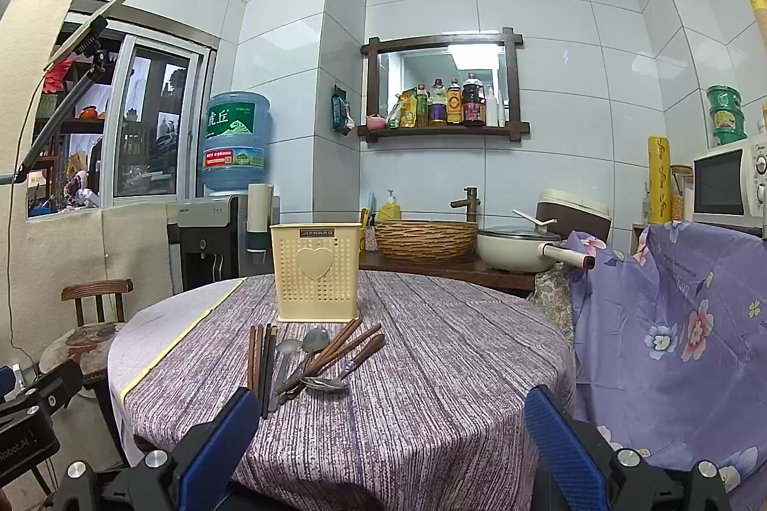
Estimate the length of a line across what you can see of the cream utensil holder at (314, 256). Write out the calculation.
Real size ~ 12.9 cm
Edges: (275, 272), (357, 272)
Apparent size = 357 - 275 = 82 px
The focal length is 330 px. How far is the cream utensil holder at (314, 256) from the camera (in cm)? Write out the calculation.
Depth = focal length * real size / apparent size = 330 * 12.9 / 82 = 51.9 cm
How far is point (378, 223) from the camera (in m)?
1.151
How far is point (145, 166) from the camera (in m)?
0.963
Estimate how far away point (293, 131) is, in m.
1.144
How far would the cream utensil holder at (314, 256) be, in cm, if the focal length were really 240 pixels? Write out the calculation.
Depth = focal length * real size / apparent size = 240 * 12.9 / 82 = 37.8 cm
